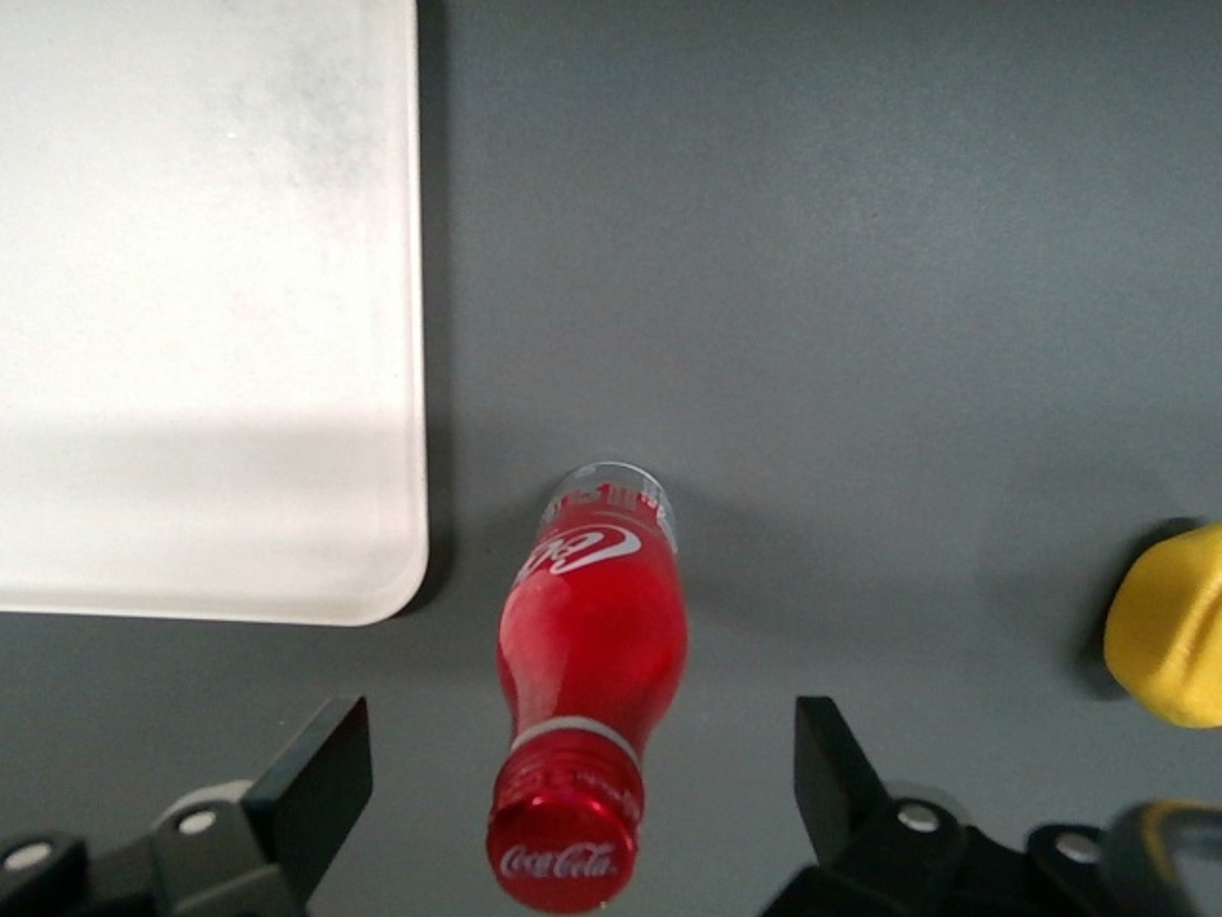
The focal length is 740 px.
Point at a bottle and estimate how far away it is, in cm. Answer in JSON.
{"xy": [592, 640], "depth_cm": 16.6}
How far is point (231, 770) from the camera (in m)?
0.330
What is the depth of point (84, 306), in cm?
28.2
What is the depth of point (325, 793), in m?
0.121
